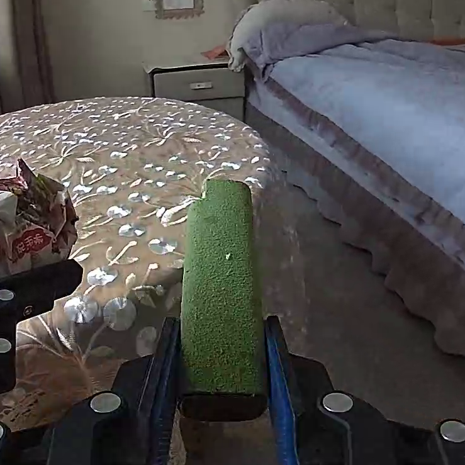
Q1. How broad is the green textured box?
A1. 2.4 cm.

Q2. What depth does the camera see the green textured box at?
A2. 11.6 cm.

